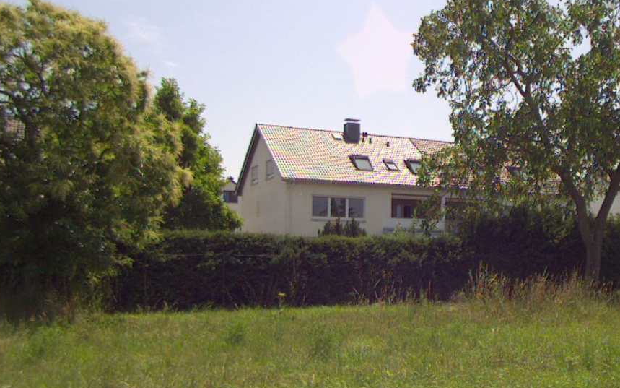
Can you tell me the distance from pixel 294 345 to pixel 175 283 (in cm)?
852

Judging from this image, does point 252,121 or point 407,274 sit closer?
point 407,274

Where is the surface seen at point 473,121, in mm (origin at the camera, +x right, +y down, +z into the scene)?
(4934, -2101, 21085)

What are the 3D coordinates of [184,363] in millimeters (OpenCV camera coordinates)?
(-1305, 1735, 7655)

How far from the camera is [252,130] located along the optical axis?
5393 cm

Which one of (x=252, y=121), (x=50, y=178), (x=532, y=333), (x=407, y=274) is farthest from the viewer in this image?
(x=252, y=121)

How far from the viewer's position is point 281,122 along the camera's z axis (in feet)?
176

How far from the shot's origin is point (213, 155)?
969 inches

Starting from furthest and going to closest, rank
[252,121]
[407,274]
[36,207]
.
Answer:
[252,121], [407,274], [36,207]

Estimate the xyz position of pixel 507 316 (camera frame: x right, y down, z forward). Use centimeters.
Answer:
(345, 205, 1198)

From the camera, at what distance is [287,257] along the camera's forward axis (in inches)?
716

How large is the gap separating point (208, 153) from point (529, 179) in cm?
1117

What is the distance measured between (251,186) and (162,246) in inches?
1476

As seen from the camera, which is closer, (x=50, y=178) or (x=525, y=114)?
(x=50, y=178)

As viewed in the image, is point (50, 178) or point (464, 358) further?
point (50, 178)

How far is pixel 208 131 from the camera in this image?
2475cm

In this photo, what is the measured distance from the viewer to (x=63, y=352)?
8.28 meters

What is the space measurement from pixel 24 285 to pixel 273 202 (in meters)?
35.9

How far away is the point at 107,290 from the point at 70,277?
2416 mm

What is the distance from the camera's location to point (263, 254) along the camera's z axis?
18114 millimetres

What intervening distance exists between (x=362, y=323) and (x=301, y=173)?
37.0 meters

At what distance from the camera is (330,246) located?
18.7m

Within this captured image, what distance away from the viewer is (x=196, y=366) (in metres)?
7.85
